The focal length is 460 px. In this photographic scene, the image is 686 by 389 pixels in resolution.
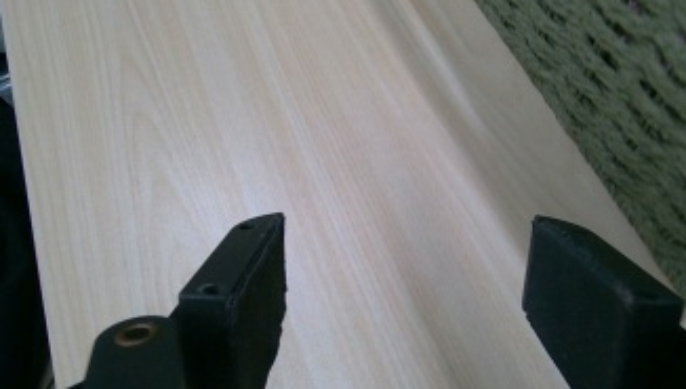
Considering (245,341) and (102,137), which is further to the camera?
(102,137)

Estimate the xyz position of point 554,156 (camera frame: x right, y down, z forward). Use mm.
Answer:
(87, -16, 185)

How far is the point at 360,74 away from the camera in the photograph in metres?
0.22

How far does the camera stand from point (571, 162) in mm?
183

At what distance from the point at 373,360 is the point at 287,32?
16.8 centimetres

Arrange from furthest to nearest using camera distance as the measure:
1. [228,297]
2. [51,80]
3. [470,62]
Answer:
[51,80] > [470,62] > [228,297]

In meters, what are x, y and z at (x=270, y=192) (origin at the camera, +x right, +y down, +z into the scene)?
(-0.033, -0.001, 0.210)

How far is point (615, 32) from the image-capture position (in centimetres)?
13.8

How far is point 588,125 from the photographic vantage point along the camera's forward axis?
0.558ft

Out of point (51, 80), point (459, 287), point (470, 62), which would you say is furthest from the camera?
point (51, 80)

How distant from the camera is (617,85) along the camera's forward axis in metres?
0.14

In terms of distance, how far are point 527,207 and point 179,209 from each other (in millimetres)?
155

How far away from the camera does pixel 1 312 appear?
27.8 cm

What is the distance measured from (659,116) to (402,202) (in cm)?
9.6

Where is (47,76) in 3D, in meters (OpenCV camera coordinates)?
(-0.169, -0.067, 0.270)

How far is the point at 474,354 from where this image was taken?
0.17m

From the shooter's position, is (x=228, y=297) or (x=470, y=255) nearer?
(x=228, y=297)

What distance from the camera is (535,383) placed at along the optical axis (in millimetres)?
158

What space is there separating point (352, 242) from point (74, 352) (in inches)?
5.24

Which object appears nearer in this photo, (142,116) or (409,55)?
(409,55)

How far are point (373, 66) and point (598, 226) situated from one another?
0.12 meters

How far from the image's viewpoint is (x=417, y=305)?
177 millimetres
